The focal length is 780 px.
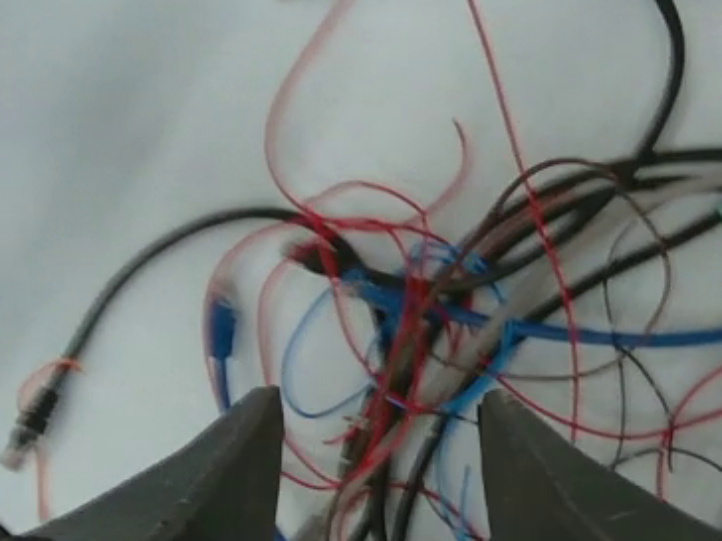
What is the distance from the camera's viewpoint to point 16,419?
40.7cm

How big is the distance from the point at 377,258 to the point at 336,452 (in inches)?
3.67

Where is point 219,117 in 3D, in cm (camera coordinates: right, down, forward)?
(-7.6, -8.1, 42.5)

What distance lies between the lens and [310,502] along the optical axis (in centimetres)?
35.1

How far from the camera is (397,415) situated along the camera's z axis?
331 mm

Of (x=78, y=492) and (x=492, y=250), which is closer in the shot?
(x=492, y=250)

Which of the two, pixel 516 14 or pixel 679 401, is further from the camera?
pixel 516 14

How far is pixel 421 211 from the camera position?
370mm

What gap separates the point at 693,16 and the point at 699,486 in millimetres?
207

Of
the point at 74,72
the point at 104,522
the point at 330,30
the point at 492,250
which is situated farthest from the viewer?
the point at 74,72

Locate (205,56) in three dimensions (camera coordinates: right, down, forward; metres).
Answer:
(-0.086, -0.118, 0.439)

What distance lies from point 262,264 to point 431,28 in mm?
145

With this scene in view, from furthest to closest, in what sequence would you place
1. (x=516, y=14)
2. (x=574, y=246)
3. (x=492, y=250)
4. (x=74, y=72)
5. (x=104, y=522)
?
(x=74, y=72) → (x=516, y=14) → (x=492, y=250) → (x=574, y=246) → (x=104, y=522)

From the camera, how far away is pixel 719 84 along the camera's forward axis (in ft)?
1.111

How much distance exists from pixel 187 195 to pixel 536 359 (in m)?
0.205

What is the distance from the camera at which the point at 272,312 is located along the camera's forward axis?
0.384 m

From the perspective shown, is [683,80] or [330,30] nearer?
[683,80]

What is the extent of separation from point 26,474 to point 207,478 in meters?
0.363

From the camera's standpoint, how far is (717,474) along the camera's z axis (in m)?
0.297

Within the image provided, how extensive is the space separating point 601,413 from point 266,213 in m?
0.188

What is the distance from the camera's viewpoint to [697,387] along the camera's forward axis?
1.005ft

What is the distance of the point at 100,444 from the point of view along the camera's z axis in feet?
1.311

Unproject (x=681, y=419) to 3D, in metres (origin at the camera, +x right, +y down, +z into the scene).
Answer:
(0.130, 0.061, 0.307)
